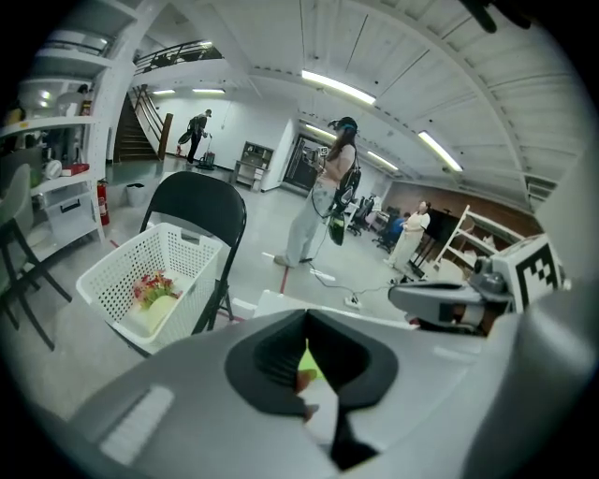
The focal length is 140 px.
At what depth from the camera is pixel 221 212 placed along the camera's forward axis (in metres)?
0.439

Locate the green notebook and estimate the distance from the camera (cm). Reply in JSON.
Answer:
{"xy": [306, 360], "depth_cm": 33.7}

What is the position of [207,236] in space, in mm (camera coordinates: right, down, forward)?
(-1016, -31, 1317)

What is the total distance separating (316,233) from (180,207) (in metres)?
2.373

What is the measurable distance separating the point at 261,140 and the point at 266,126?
0.419 m

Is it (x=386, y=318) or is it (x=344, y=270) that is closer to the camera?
(x=386, y=318)

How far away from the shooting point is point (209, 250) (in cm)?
41.6

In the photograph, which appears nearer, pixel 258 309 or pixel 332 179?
pixel 258 309

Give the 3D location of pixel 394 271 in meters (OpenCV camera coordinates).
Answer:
(1.805, 0.654, 2.504)

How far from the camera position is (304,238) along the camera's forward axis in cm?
137.6

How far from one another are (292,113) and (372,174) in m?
3.520

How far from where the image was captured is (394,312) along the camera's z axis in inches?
54.52

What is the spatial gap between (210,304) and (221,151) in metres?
4.650

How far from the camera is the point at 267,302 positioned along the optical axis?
0.510 meters

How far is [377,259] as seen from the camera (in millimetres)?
2740

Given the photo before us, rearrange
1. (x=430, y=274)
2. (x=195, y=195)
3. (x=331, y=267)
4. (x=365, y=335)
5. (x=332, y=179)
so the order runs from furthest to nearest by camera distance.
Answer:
1. (x=430, y=274)
2. (x=331, y=267)
3. (x=332, y=179)
4. (x=195, y=195)
5. (x=365, y=335)

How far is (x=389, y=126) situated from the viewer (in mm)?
2456

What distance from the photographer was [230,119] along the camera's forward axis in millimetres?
3056
